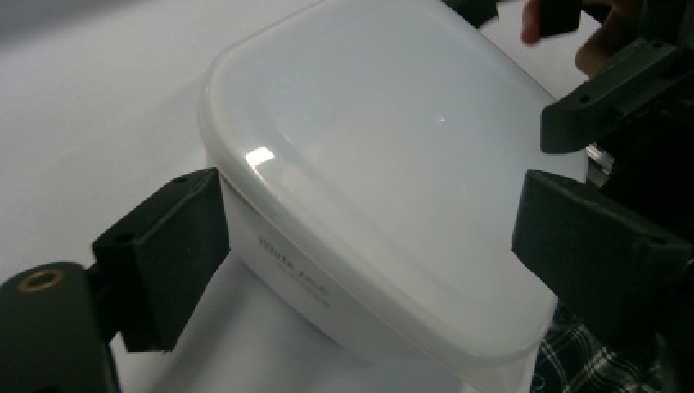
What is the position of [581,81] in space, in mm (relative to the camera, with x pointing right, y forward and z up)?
(214, 321, 105)

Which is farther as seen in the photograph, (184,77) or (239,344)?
(184,77)

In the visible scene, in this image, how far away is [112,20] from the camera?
16.3 cm

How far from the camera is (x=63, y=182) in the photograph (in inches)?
4.87

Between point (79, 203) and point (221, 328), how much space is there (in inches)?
2.59

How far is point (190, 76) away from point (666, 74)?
0.184 m

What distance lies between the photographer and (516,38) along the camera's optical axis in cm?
31.3

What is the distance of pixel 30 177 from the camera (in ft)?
0.395

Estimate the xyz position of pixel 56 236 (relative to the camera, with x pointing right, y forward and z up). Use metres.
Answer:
(-0.095, 0.115, -0.013)

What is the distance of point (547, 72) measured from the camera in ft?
1.001

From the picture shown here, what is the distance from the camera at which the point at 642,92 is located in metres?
0.110

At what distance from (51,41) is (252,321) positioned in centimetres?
14.2

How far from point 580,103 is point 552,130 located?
0.012 m

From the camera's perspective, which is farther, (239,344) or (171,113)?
(171,113)

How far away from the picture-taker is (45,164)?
0.124 metres

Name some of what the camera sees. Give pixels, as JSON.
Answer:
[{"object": "container", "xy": [369, 164]}]

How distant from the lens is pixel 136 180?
5.25 inches
